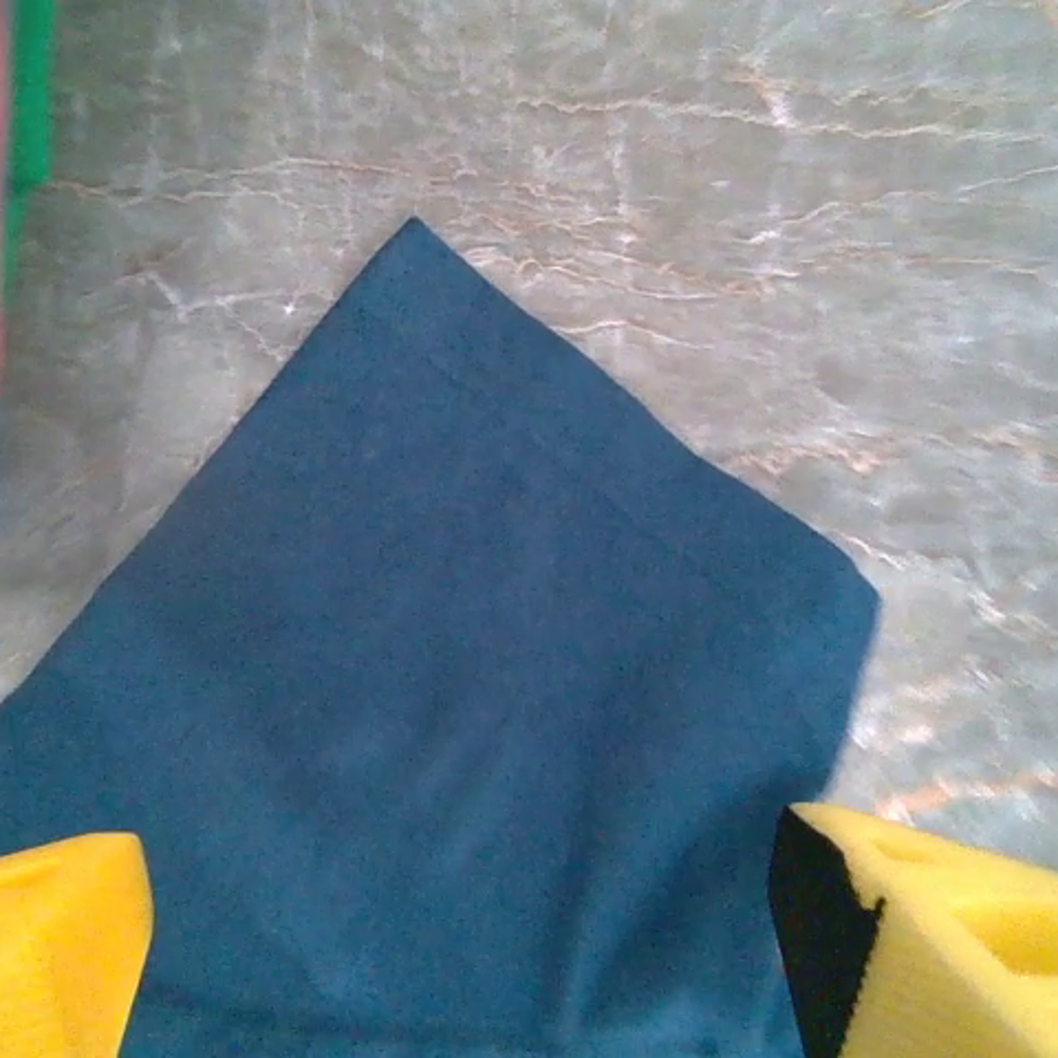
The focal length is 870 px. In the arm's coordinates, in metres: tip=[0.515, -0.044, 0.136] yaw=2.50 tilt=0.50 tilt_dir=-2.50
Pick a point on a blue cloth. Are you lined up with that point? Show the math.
Blue cloth: pixel (459, 693)
Spot straight below the gripper: (386, 688)
Error right in the image ≈ 0.018 m
Error up in the image ≈ -0.001 m
Image right, in the arm's axes = (cos(yaw), sin(yaw)) = (cos(2.50), sin(2.50)) = (-0.801, 0.598)
Image up, in the arm's axes = (-sin(yaw), cos(yaw)) = (-0.598, -0.801)
Move = error right * image right + error up * image up = 0.018 * (-0.801, 0.598) + (-0.001) * (-0.598, -0.801) = (-0.014, 0.012) m
Goal = tip + move = (0.515, -0.044) + (-0.014, 0.012) = (0.501, -0.032) m
Length of the move = sqrt((-0.014)^2 + 0.012^2) = 0.018 m
Lined up (within 0.02 m)? 0.018 < 0.02, so yes
